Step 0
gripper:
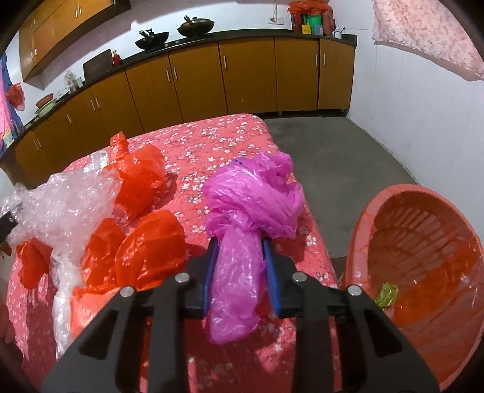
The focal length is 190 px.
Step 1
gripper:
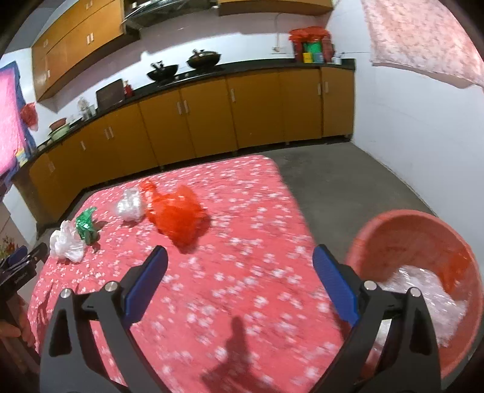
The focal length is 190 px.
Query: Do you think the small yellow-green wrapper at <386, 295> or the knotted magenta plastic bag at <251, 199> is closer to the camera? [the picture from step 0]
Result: Between the small yellow-green wrapper at <386, 295> and the knotted magenta plastic bag at <251, 199>, the lens is nearest to the knotted magenta plastic bag.
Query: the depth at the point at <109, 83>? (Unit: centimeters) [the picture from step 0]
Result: The distance between the camera and the point at <109, 83> comes out to 102.8 centimetres.
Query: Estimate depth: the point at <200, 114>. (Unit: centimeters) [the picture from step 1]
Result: The distance between the camera and the point at <200, 114> comes out to 138.0 centimetres.
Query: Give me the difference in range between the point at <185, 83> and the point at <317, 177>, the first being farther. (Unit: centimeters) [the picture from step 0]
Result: The camera's distance to the point at <185, 83> is greater than its distance to the point at <317, 177> by 23.2 centimetres.
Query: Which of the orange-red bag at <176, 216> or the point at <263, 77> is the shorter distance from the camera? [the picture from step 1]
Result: Between the point at <263, 77> and the orange-red bag at <176, 216>, the nearer to the camera turns out to be the orange-red bag at <176, 216>.
